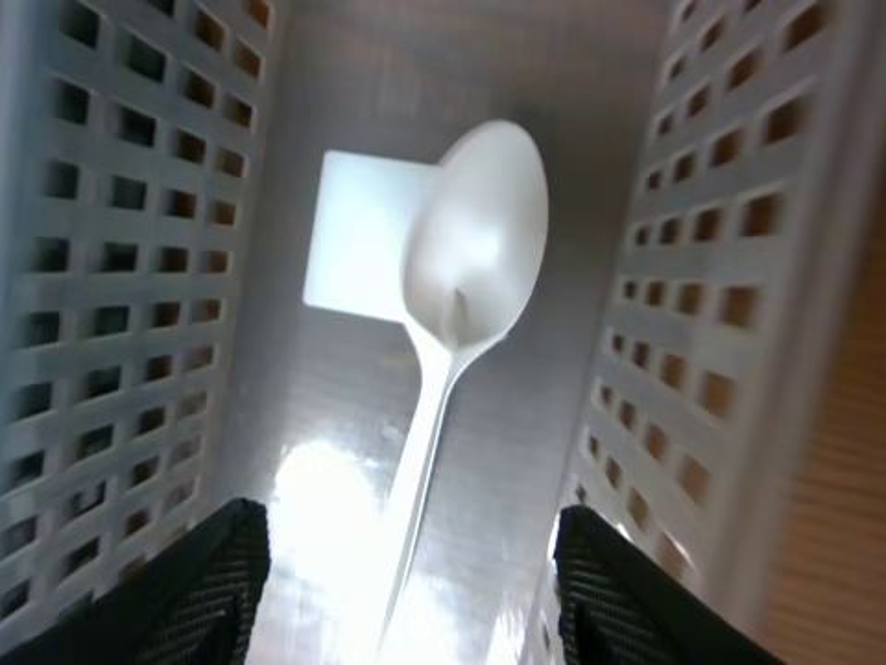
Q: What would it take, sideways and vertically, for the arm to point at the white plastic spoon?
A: 1.8 cm to the right and 3.2 cm up should do it.
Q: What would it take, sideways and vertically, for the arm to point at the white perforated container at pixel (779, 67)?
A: 5.8 cm to the right and 7.0 cm up should do it.
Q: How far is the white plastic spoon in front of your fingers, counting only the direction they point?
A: The white plastic spoon is 7.8 cm ahead.
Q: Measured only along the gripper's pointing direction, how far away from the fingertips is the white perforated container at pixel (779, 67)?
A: 3.0 cm along the approach axis.
